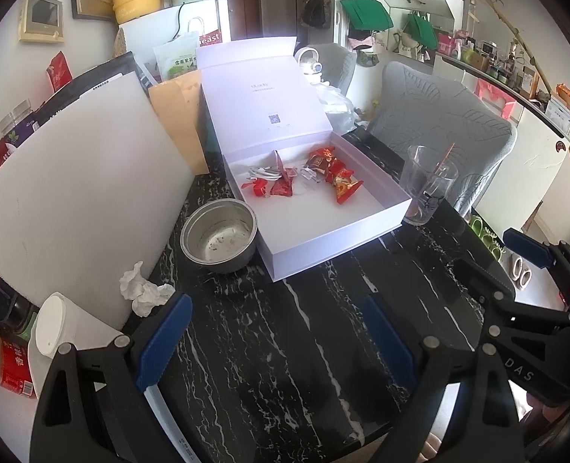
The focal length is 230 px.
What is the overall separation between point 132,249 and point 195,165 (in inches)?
8.50

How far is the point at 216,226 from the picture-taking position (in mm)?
319

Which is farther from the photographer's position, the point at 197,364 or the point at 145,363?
the point at 197,364

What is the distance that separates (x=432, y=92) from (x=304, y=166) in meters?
0.468

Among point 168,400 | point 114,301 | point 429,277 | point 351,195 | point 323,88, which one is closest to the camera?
point 168,400

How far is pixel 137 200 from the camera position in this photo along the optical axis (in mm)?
263

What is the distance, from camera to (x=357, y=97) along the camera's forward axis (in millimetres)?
2008

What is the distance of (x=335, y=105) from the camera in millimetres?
432

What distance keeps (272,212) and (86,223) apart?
0.263 meters

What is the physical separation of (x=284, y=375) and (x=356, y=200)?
0.288m

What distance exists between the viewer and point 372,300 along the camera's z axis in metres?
0.100

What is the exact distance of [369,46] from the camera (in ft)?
4.606

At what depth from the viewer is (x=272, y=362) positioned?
8.68 inches

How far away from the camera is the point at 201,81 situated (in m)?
0.367

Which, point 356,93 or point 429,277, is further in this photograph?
point 356,93

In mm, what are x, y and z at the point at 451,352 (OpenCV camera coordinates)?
(60, 43, 57)

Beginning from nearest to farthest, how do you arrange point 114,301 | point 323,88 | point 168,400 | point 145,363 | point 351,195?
point 145,363
point 168,400
point 114,301
point 351,195
point 323,88

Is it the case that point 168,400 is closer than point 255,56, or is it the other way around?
point 168,400

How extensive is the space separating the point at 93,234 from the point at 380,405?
36.3 centimetres

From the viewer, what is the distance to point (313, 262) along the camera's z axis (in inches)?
11.60

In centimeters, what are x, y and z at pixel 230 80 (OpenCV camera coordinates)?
(-10.8, -30.3, 38.1)

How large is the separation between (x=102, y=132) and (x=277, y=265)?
27.0 cm

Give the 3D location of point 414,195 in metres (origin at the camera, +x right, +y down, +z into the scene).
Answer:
(0.190, -0.052, 0.296)
